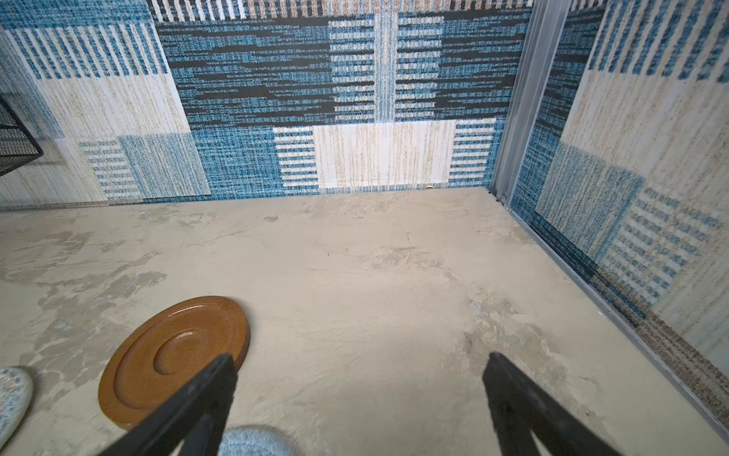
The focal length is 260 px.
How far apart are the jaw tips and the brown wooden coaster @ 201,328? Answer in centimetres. About 21.3cm from the brown wooden coaster @ 201,328.
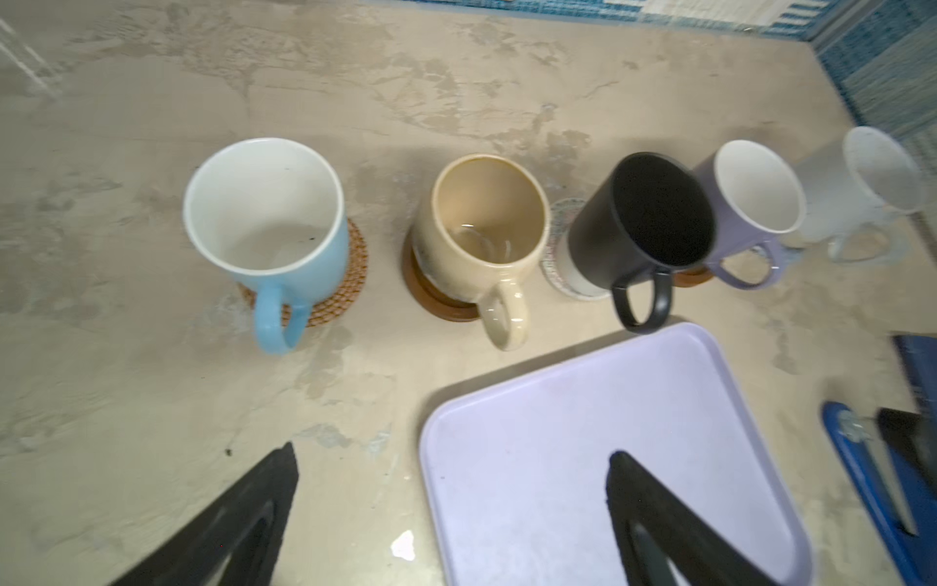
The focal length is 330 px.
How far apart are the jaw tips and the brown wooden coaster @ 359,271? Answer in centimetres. About 22.0cm from the brown wooden coaster @ 359,271.
